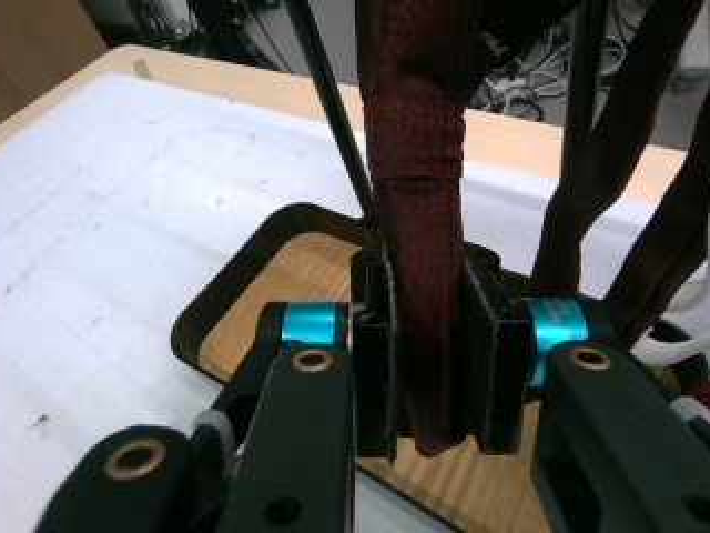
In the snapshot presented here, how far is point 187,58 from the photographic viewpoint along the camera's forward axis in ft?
1.688

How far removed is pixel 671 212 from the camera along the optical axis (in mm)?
99

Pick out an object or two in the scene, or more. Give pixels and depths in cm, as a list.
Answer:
- dark red strap [422,223]: 8.6 cm

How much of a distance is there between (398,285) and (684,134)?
131.4 cm

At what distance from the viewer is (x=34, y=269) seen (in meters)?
0.320

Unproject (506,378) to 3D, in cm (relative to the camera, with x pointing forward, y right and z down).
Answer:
(7.6, 2.4, 1.8)

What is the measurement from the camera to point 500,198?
10.38 inches

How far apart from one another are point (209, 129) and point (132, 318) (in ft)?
0.564

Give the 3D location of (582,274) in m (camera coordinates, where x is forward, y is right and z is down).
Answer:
(0.221, 0.106, 0.004)

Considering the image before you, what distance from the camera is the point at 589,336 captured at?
7.7 centimetres

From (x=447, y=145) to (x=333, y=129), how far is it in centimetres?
10.8

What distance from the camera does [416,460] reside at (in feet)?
0.596

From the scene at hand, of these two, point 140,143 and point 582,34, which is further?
point 140,143

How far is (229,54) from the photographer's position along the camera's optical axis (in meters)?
1.289

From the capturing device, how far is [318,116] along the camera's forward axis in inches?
14.62

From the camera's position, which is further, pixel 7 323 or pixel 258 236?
pixel 7 323

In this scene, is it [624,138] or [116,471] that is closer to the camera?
[116,471]
